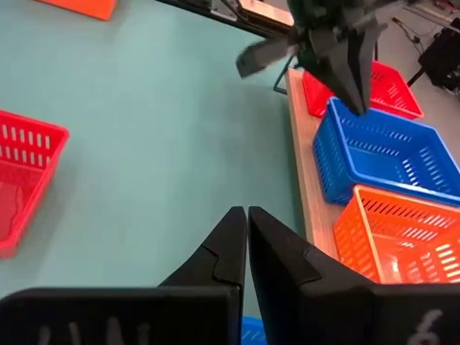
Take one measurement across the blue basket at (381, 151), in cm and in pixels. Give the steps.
Real span: about 15.1 cm
Edge pixels: (313, 150), (449, 153)
Apparent span = sqrt((449 - 313)^2 + (153 - 150)^2) = 136 px
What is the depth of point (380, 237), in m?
0.332
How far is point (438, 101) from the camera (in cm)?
253.9
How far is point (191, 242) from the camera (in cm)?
29.7
